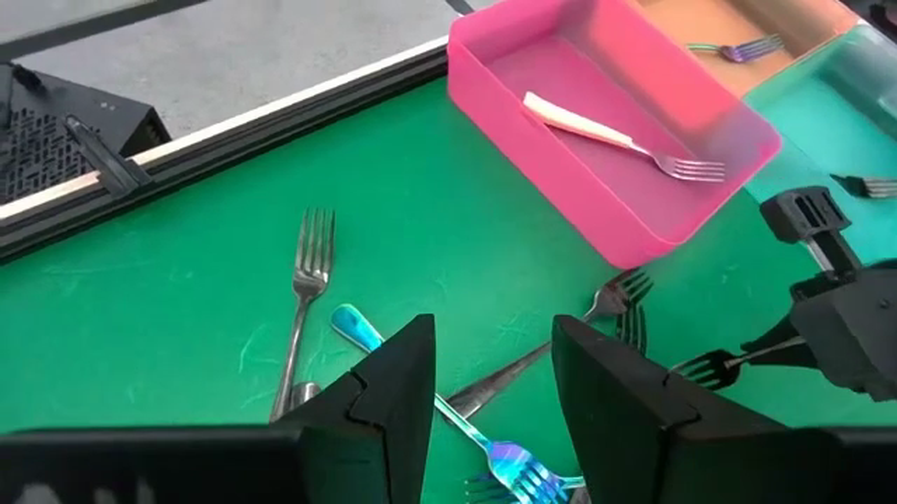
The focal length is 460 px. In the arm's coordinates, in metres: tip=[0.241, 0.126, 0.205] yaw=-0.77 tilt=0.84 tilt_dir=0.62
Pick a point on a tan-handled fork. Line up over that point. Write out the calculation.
Tan-handled fork: at (683, 168)
Spot straight below the gripper: (408, 431)
Gap right in the picture ≈ 0.255 m
Gap up in the picture ≈ 0.241 m
Picture right, in the arm's axes = (cos(yaw), sin(yaw)) = (cos(-0.77), sin(-0.77)) = (0.718, -0.696)
Picture up, in the arm's axes = (-sin(yaw), cos(yaw)) = (0.696, 0.718)
Move = gap right × picture right + gap up × picture up = 0.255 × (0.718, -0.696) + 0.241 × (0.696, 0.718) = (0.351, -0.004) m
New position = tip + move = (0.241, 0.126) + (0.351, -0.004) = (0.592, 0.122) m
Length of the move = √(0.351² + (-0.004)²) = 0.351 m
Lined up before moving (within 0.02 m)? 0.351 ≥ 0.02, so no
